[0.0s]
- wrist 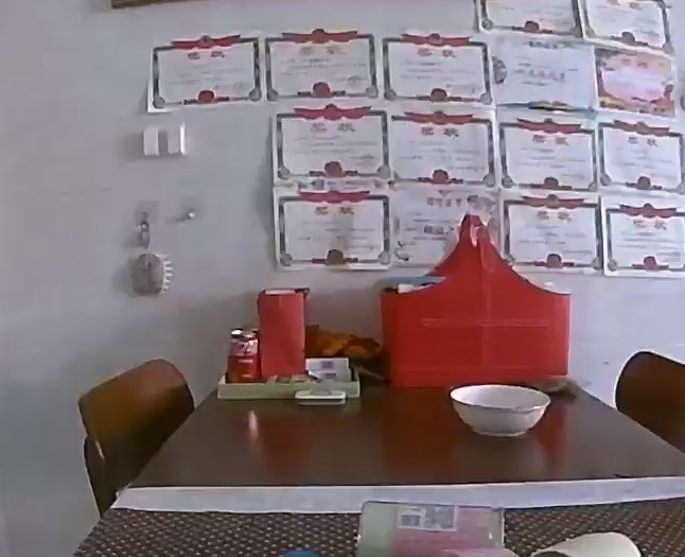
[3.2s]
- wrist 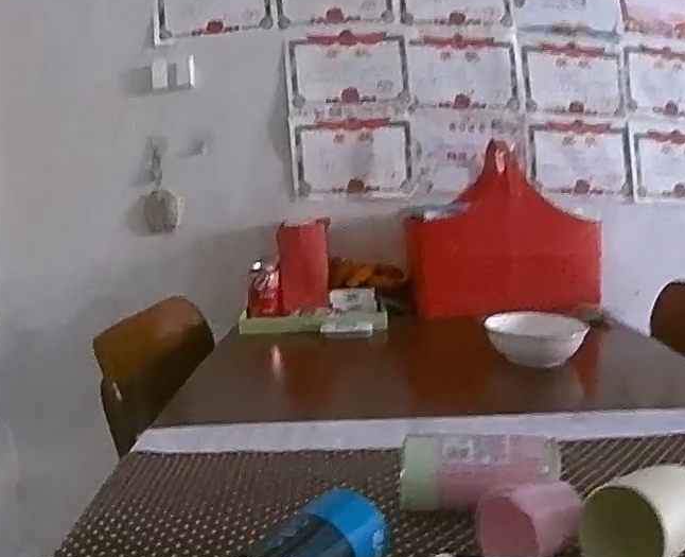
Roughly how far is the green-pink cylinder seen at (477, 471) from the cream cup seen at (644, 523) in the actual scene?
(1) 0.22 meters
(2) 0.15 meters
(2) 0.15 meters
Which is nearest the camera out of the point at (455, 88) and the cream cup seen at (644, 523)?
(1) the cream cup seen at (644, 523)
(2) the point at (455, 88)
(1) the cream cup seen at (644, 523)
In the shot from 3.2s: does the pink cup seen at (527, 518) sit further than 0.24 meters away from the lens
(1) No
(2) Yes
(2) Yes
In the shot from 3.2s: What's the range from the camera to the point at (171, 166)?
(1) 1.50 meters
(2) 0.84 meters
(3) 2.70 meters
(1) 1.50 meters
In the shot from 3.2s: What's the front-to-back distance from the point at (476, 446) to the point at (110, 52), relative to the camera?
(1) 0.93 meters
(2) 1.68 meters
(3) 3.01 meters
(1) 0.93 meters
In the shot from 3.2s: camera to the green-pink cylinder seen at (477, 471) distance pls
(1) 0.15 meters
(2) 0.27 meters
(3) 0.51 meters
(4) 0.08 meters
(3) 0.51 meters
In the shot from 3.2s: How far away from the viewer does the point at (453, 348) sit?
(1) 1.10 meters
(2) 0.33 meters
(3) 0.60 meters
(1) 1.10 meters
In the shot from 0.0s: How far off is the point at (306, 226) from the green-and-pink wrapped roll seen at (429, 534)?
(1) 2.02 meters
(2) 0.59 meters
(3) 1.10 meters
(3) 1.10 meters
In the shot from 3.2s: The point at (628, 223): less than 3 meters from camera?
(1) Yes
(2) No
(1) Yes
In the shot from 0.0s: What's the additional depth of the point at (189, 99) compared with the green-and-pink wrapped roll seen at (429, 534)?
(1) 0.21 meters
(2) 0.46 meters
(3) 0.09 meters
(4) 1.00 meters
(4) 1.00 meters
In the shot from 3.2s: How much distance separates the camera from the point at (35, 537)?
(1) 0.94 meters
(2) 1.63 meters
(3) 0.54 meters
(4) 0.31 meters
(2) 1.63 meters
